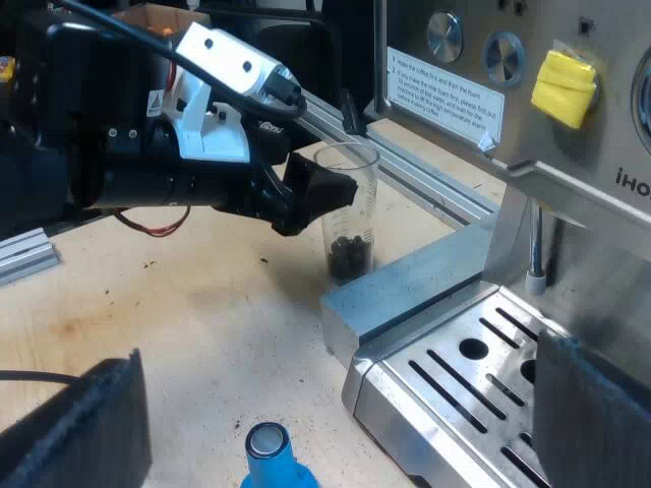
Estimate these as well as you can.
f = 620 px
Which of the machine located at <489, 102> or the thin steam wand located at <535, 239> is the shorter distance from the camera?
(A) the machine (B) the thin steam wand

A

I'm trying to figure out if the spot at pixel <589, 48> or the metal block located at <406, 290> is closer to the camera. Which?
(A) the metal block located at <406, 290> (B) the spot at pixel <589, 48>

B

Estimate depth: the yellow tag located at <565, 82>.
(A) 0.202m (B) 0.386m

A

Range to the spot at pixel <433, 445>?
(A) 0.167m (B) 0.079m (C) 0.739m (D) 0.351m

D

